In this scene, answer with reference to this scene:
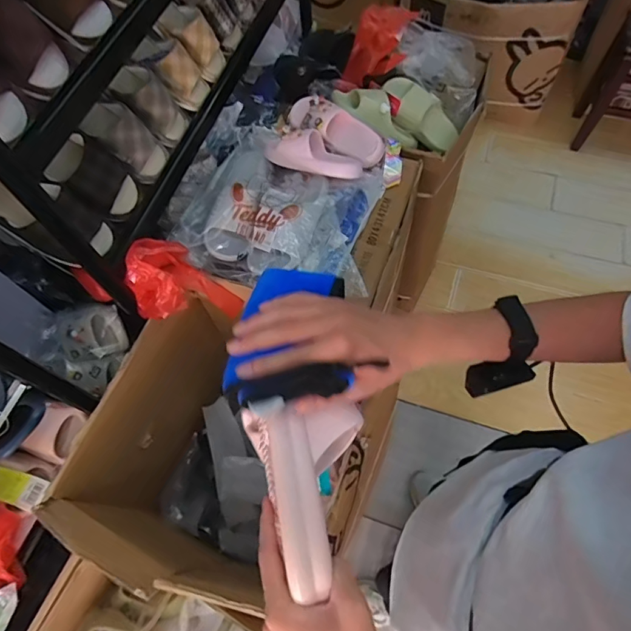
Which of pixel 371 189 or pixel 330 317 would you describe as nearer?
pixel 330 317

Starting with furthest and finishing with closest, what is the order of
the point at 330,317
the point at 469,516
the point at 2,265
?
1. the point at 2,265
2. the point at 469,516
3. the point at 330,317

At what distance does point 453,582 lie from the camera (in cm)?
43.0

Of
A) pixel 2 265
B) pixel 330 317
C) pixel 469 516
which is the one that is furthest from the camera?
pixel 2 265

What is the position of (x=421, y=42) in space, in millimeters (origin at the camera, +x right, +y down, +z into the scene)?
(270, -698, 1153)

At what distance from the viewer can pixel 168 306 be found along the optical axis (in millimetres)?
831

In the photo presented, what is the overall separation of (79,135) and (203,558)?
850 millimetres

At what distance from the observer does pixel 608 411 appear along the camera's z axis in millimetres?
619

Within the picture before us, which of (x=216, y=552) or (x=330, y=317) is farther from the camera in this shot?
(x=216, y=552)

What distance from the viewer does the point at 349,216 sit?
39.16 inches

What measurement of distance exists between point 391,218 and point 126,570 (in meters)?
0.835

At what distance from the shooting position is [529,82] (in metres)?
2.017

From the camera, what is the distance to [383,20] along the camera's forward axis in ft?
3.818

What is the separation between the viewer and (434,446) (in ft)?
5.028

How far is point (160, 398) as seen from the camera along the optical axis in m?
1.029

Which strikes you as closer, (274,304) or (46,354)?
(274,304)

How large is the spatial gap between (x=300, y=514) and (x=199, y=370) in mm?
772

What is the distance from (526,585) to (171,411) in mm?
888

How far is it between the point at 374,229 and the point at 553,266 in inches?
45.04

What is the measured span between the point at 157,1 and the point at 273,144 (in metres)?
0.331

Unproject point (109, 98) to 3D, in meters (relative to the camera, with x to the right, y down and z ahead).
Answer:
(-0.387, -0.408, 0.854)

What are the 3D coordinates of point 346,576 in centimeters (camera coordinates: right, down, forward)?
(2.4, 20.7, 35.8)

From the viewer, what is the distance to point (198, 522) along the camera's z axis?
1.154 meters
